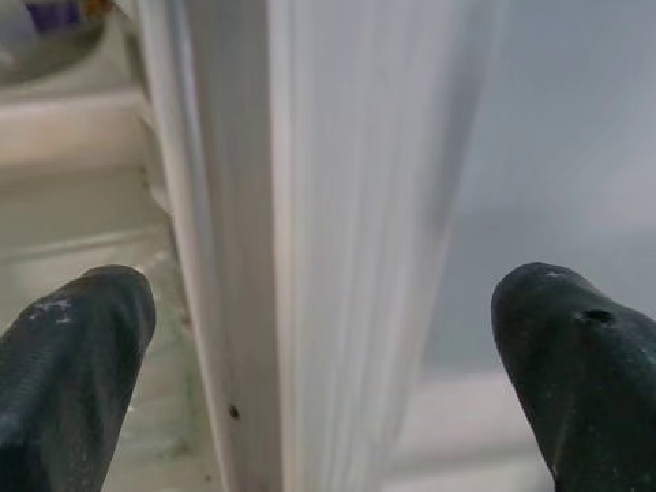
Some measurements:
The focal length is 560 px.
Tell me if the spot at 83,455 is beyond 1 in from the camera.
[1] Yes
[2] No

1

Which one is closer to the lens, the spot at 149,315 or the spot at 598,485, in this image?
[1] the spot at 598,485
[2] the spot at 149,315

1

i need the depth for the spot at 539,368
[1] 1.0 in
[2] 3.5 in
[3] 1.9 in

2

